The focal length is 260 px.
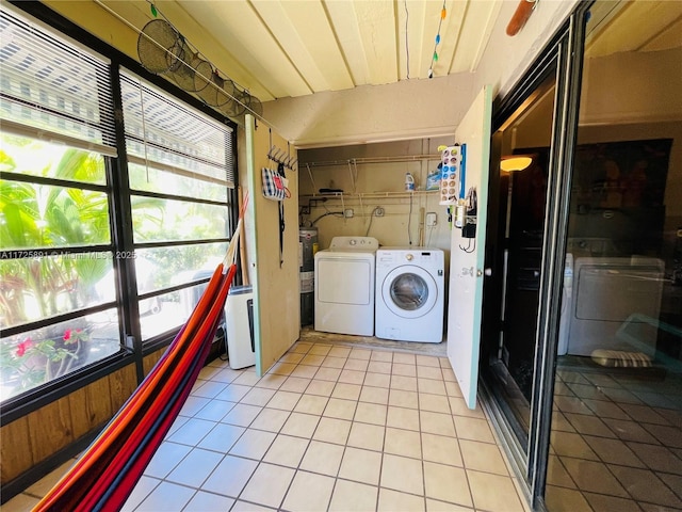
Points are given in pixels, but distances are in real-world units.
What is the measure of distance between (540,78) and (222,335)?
9.99 feet

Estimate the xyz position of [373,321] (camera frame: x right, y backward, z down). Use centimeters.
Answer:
(36, -285, 73)

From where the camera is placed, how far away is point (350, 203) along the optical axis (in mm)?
3480

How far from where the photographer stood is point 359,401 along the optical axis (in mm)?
1828

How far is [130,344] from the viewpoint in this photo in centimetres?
171

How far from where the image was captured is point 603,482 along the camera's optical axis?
1201 mm

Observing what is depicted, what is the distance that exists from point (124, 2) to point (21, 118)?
3.02 feet

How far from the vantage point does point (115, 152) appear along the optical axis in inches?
60.4

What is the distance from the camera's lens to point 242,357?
2.28m

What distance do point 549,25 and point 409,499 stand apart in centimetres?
209

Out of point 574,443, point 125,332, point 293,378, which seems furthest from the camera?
point 293,378

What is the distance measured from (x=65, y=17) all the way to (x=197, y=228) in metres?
1.43

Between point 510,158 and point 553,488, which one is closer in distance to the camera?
point 553,488

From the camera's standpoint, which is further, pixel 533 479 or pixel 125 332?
pixel 125 332

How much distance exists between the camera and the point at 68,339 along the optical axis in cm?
146

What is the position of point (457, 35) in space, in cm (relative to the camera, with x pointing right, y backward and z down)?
(80, -175, -151)

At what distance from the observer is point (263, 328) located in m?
2.06

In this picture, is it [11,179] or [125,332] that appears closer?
[11,179]

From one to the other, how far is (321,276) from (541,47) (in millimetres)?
2400

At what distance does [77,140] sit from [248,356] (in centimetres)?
187

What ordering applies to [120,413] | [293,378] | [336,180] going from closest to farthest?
[120,413], [293,378], [336,180]

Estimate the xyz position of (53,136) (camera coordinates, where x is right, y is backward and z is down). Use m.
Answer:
(-1.39, -1.24, -0.58)

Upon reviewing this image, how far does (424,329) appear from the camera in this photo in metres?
2.67
